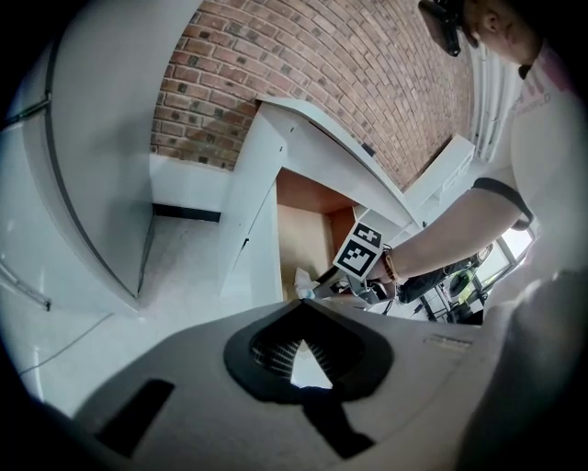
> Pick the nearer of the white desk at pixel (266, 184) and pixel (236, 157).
The closer one is the white desk at pixel (266, 184).
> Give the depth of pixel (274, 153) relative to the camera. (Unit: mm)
It's about 216 millimetres away.
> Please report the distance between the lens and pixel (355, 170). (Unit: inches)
Estimated at 10.0 inches.
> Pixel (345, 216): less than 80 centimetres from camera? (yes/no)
Yes.
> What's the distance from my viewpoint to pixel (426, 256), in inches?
Roughly 7.4 inches from the viewpoint.
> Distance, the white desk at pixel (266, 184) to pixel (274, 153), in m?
~0.055 metres
